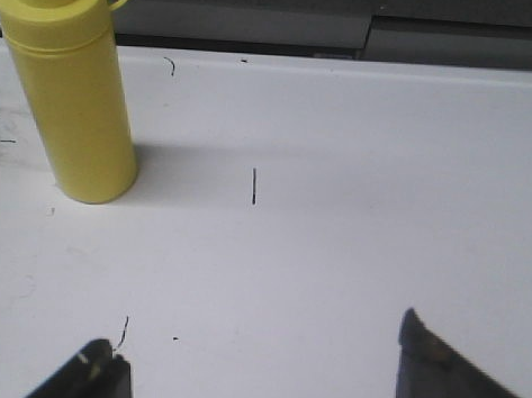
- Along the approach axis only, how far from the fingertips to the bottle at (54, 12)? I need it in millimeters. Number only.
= 223
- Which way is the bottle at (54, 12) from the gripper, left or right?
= left
